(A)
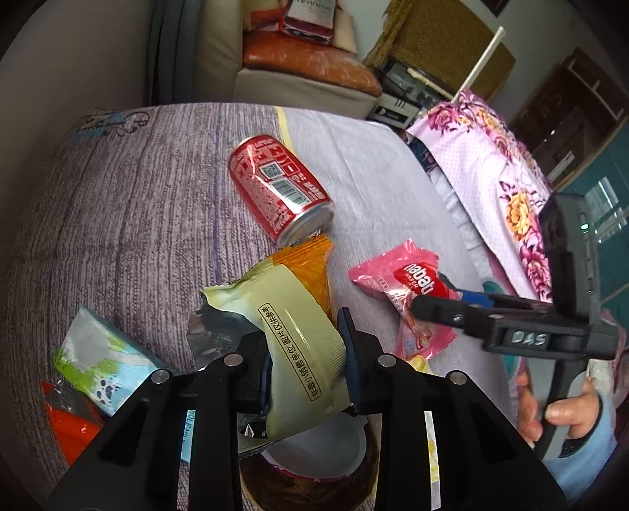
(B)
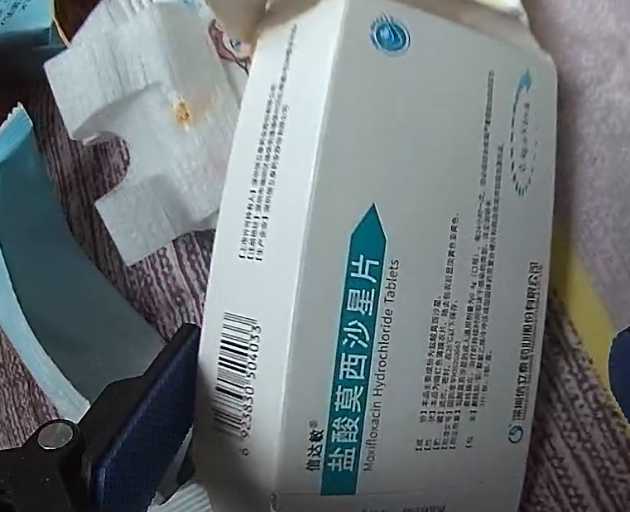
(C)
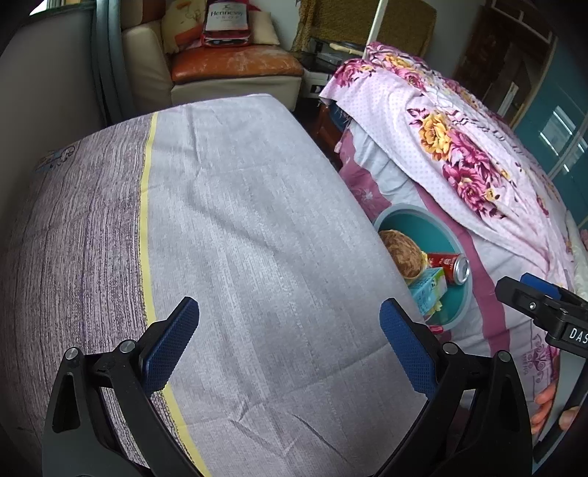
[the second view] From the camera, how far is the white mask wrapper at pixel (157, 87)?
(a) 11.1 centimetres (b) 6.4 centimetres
a
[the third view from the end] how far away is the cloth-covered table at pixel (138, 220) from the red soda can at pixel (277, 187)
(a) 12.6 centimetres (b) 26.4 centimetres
a
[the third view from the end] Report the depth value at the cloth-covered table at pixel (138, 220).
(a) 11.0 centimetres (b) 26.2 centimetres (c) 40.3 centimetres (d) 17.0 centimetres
d
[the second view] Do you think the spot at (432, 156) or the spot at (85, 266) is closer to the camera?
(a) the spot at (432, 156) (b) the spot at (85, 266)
a
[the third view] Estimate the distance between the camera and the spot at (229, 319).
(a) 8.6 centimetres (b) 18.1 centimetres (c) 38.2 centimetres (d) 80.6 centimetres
b
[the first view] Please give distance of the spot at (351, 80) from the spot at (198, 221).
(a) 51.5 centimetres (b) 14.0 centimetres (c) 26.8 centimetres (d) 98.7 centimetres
d
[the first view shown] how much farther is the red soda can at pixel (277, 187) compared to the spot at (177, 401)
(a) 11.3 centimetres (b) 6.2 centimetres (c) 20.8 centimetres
a
